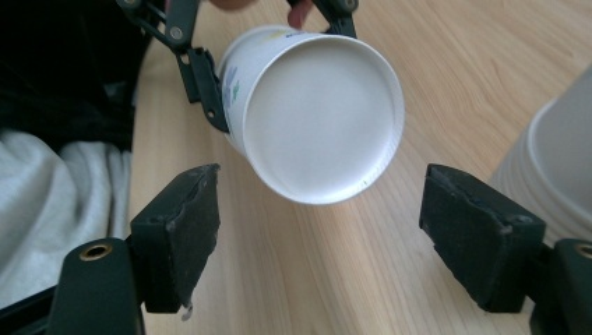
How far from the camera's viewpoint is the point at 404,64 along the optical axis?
0.29 metres

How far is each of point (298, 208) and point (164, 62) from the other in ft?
0.87

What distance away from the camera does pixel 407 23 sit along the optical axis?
329 mm

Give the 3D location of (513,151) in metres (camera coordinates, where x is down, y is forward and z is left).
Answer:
(-0.007, 0.132, -0.096)

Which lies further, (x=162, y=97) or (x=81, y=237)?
(x=162, y=97)

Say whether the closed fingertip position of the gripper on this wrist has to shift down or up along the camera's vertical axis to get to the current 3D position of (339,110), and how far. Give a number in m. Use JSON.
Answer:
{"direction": "up", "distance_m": 0.031}

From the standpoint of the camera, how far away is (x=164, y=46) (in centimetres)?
38.6

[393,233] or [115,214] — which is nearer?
[393,233]

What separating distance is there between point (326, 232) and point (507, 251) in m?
0.16

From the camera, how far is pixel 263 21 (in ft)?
1.24

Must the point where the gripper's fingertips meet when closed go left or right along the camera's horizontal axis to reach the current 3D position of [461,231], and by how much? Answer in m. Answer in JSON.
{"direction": "right", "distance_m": 0.034}

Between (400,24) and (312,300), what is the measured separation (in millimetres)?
297

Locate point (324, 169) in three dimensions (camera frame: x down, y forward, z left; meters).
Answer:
(0.001, 0.129, -0.013)

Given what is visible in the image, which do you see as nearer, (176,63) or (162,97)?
(162,97)

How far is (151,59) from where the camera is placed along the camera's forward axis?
0.37m

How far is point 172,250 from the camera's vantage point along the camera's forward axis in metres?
0.07

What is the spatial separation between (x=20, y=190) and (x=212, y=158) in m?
0.14

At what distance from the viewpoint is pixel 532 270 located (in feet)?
0.21

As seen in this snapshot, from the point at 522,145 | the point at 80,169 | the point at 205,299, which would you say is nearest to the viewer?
the point at 522,145

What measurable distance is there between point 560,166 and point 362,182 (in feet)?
0.22

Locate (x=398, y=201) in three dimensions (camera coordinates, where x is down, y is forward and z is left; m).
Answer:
(0.024, 0.219, -0.075)

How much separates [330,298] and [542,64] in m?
0.27

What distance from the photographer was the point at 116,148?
33.7cm

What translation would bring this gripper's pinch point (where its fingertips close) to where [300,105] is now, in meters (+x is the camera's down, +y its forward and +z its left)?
(-0.033, 0.006, 0.007)

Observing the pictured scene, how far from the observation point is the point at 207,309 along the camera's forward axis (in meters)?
0.20

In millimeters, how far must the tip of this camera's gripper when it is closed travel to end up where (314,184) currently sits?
18

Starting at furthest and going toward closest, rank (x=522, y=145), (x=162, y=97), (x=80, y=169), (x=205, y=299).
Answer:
1. (x=162, y=97)
2. (x=80, y=169)
3. (x=205, y=299)
4. (x=522, y=145)
